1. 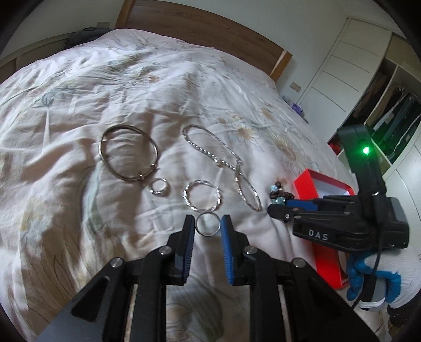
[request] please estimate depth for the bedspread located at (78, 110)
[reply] 148 mm
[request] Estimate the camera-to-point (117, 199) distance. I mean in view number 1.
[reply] 120 mm
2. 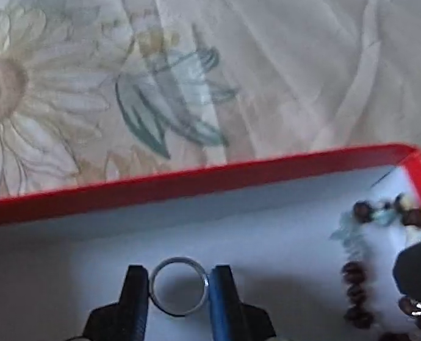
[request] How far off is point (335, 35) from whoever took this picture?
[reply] 251 mm
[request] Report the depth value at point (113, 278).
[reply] 128 mm
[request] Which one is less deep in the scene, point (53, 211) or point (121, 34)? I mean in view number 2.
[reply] point (53, 211)
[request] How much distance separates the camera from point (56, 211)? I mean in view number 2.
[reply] 110 mm
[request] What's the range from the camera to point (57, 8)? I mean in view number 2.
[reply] 203 mm
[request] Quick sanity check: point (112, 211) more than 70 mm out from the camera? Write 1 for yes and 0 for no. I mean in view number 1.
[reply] 1
